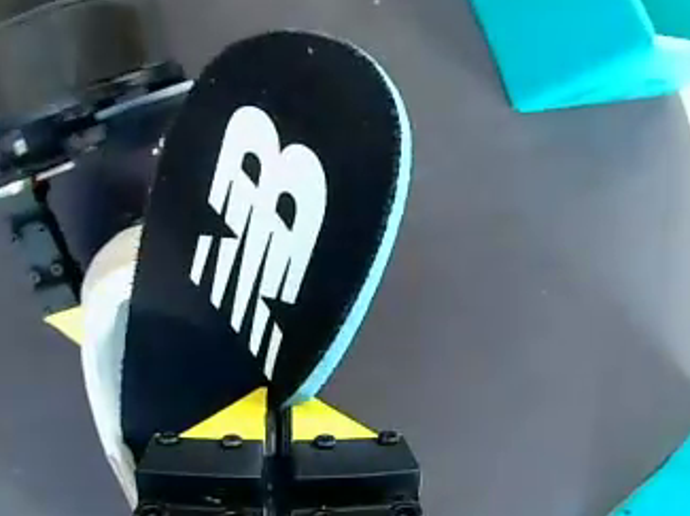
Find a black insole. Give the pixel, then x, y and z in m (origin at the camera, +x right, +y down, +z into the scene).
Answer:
(260, 224), at (-0.020, -0.008, 0.106)

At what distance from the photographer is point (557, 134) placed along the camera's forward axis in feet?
1.105

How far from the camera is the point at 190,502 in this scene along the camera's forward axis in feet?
0.241

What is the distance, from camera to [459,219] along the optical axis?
300 millimetres

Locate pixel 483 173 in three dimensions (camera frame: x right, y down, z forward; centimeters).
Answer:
(10.1, -5.9, 30.8)

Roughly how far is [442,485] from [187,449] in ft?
0.879

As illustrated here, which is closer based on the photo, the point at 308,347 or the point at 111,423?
the point at 308,347

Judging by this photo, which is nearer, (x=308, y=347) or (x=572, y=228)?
(x=308, y=347)

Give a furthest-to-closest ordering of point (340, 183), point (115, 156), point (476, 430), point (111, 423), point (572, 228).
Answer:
1. point (572, 228)
2. point (476, 430)
3. point (115, 156)
4. point (111, 423)
5. point (340, 183)

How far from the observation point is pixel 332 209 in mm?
97

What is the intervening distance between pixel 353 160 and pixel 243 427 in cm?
6.3

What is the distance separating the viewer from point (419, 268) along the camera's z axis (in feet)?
0.949

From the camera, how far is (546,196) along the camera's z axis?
32.8 cm

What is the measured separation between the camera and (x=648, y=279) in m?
0.373

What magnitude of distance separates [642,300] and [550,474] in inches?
7.23

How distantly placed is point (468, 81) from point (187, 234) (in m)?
0.267

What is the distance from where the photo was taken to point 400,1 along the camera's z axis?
296 mm

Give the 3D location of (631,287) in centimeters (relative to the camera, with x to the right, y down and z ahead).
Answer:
(27.4, 3.2, 36.2)
